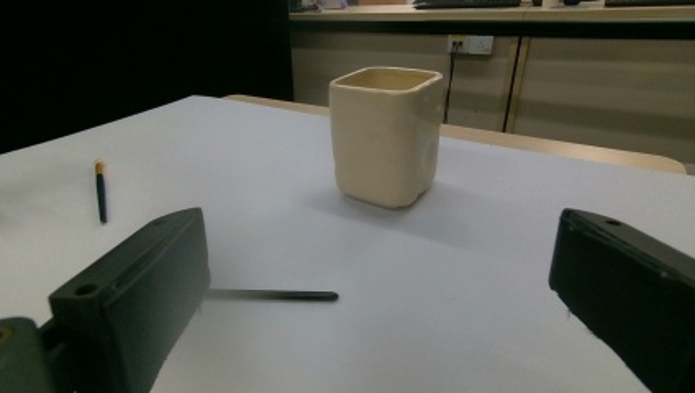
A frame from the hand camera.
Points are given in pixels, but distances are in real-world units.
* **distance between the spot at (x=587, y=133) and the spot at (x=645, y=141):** 17.0 centimeters
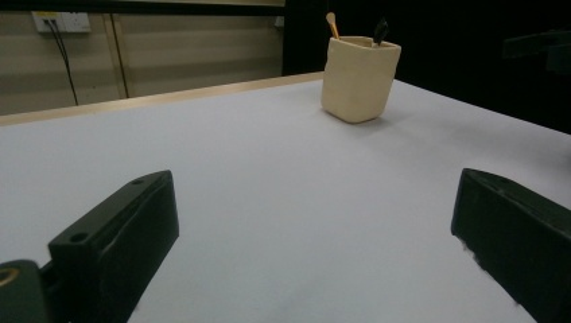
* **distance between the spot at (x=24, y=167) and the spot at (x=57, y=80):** 119.0 centimeters
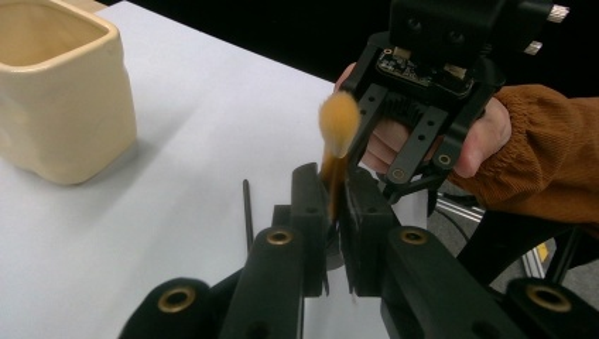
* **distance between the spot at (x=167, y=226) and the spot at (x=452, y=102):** 22.1 centimeters
